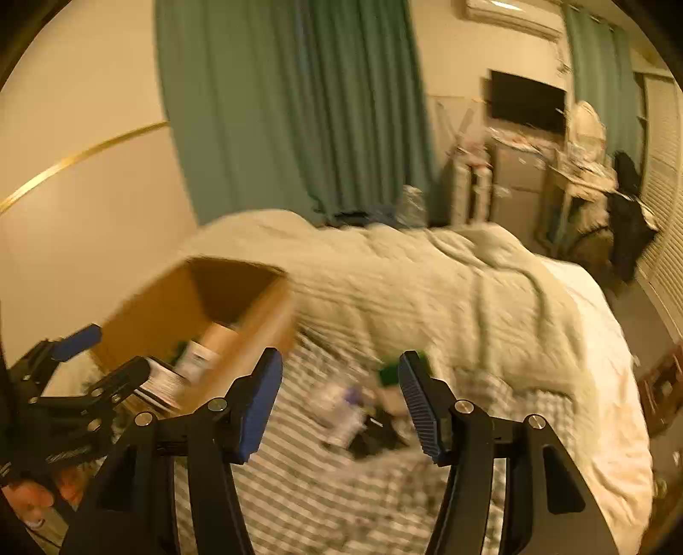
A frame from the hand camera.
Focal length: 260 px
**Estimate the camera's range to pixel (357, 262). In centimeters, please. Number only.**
46.2

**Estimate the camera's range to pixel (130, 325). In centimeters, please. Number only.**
32.3

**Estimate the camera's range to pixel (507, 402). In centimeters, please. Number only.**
31.2

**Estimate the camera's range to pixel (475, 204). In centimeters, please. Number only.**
162.6

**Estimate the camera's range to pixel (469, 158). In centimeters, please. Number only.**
153.4

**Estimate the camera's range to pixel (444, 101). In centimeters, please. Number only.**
156.6

